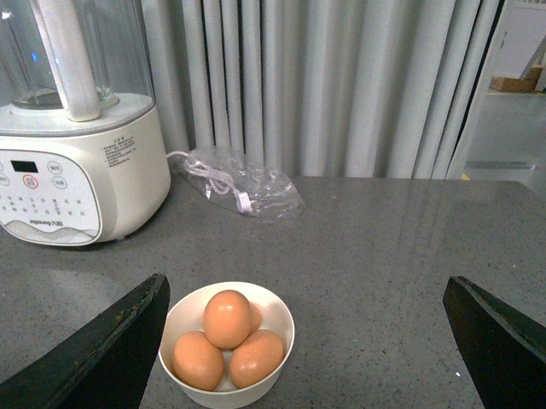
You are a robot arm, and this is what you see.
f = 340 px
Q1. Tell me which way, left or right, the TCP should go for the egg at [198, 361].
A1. It's left for the egg at [198, 361].

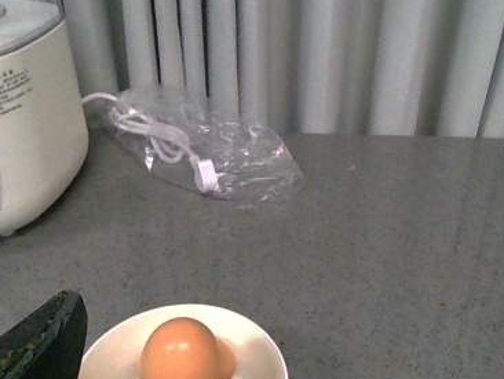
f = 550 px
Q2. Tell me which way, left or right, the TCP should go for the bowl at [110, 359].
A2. It's left for the bowl at [110, 359].

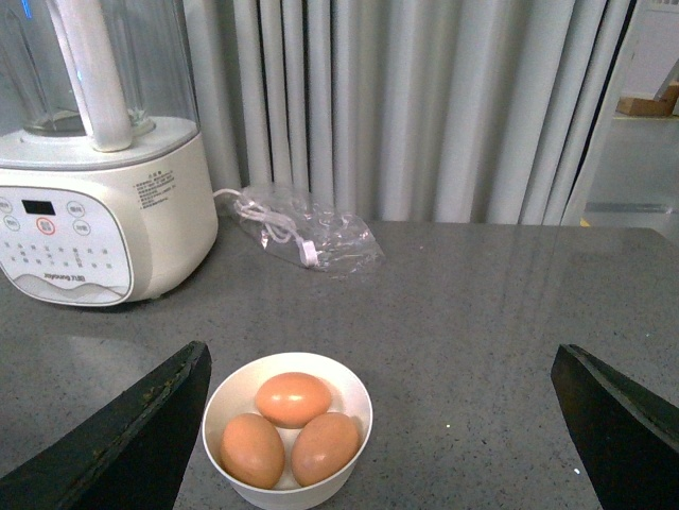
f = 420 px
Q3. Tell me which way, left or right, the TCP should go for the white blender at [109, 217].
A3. It's left for the white blender at [109, 217].

